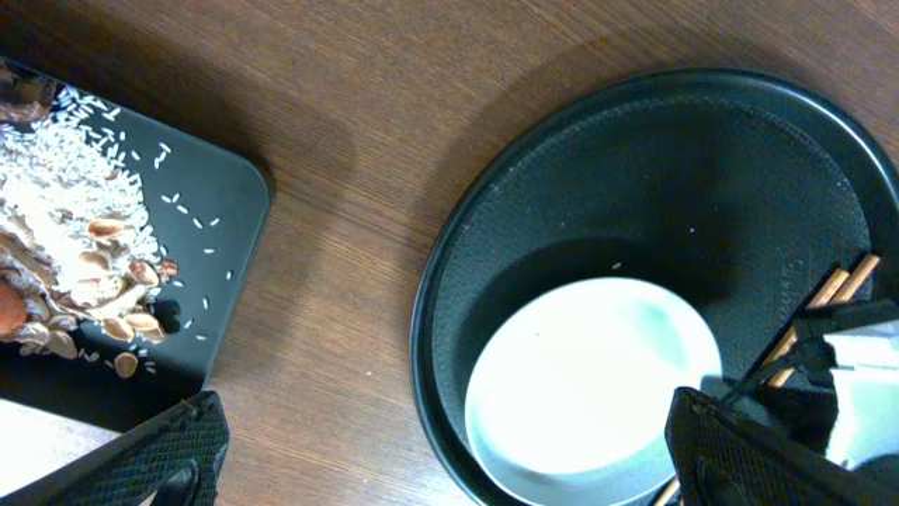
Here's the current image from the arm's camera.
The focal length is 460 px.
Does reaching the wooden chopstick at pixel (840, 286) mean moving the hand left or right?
right
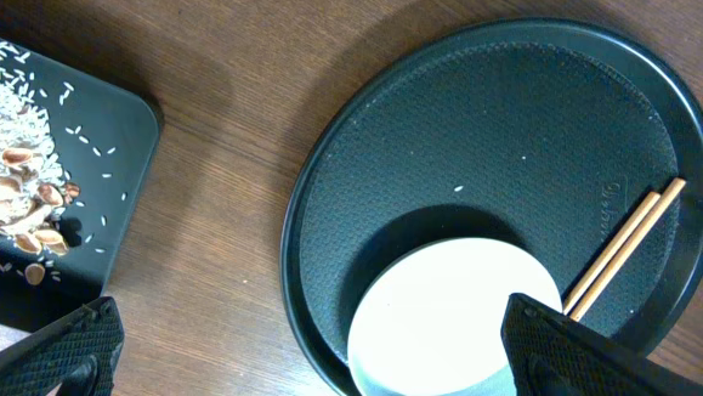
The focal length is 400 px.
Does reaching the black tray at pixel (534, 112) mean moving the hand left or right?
right
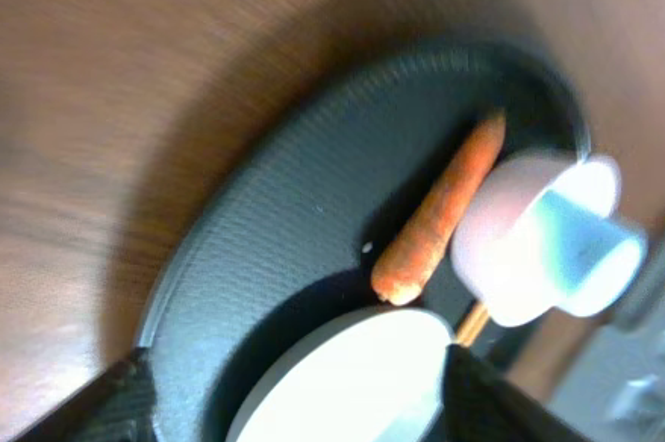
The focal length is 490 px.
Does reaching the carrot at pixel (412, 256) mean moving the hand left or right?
right
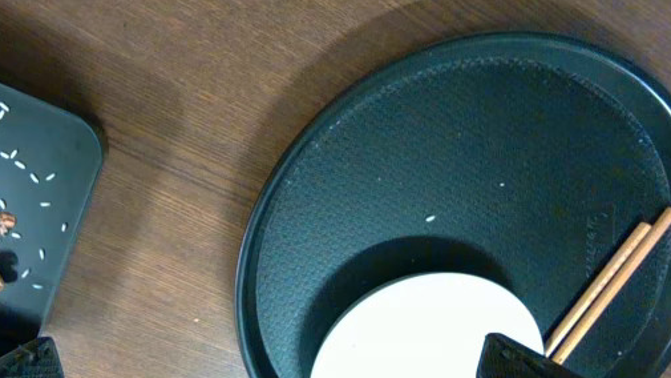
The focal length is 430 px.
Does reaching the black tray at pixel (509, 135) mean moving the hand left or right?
right
